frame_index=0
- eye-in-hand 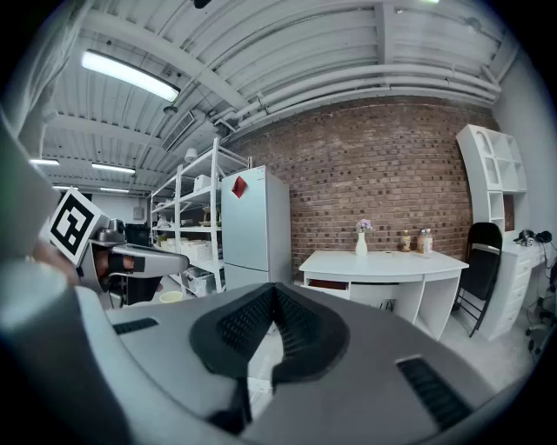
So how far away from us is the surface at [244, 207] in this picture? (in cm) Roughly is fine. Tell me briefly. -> Looks like 110 cm.
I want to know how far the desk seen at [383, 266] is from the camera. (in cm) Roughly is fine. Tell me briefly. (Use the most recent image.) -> Looks like 73 cm.
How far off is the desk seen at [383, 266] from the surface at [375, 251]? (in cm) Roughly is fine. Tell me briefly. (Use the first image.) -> roughly 46 cm
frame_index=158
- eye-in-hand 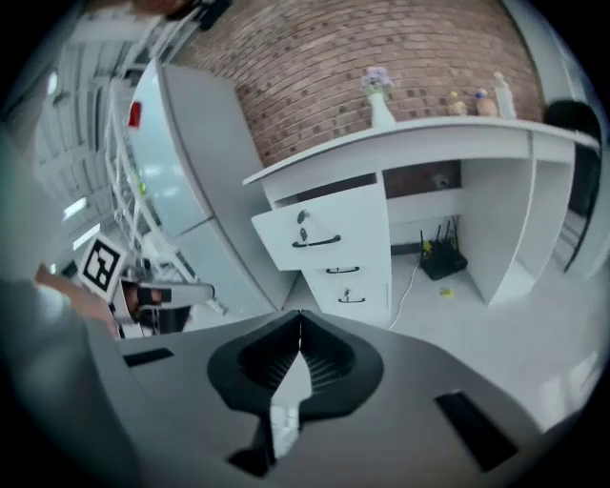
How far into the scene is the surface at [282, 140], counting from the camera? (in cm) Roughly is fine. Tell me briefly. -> Looks like 81 cm.
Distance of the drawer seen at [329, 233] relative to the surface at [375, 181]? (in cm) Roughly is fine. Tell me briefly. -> Around 19 cm, point to point.
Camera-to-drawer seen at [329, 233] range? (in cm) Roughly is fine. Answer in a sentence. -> I'd estimate 30 cm.
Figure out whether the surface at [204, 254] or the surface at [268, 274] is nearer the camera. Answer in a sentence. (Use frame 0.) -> The surface at [268, 274] is closer.
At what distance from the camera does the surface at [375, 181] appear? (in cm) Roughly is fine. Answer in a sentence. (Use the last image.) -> I'd estimate 32 cm.
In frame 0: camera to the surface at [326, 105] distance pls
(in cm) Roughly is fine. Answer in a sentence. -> It's 133 cm away.
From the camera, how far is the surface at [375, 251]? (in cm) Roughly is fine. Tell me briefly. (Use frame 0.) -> 111 cm or so.
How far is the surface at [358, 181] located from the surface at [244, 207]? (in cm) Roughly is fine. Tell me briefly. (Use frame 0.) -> ~115 cm
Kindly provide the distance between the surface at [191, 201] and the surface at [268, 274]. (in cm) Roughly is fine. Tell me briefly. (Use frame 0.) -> 159 cm or so.
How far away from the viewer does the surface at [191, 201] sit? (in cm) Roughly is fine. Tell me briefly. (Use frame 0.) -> Close to 176 cm.
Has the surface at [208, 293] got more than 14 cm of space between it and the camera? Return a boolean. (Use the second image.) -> True
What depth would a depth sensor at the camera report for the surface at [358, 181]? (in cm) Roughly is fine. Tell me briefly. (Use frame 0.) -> Approximately 120 cm.
